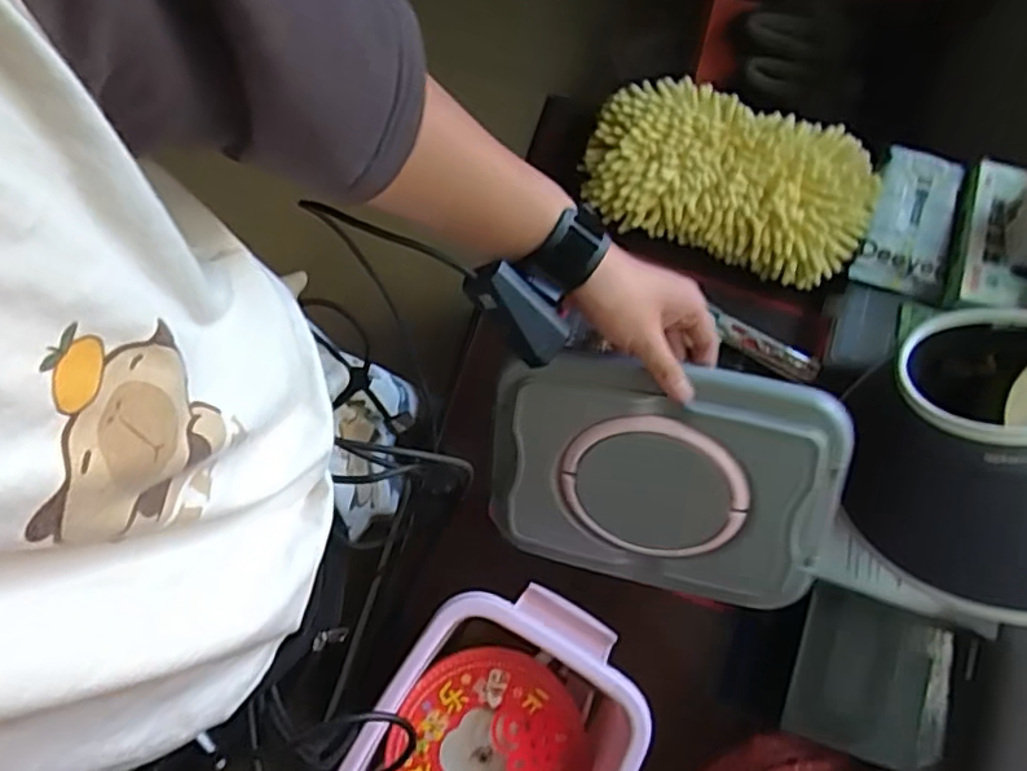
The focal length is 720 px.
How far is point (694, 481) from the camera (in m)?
0.52
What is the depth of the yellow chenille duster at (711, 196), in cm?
67.6
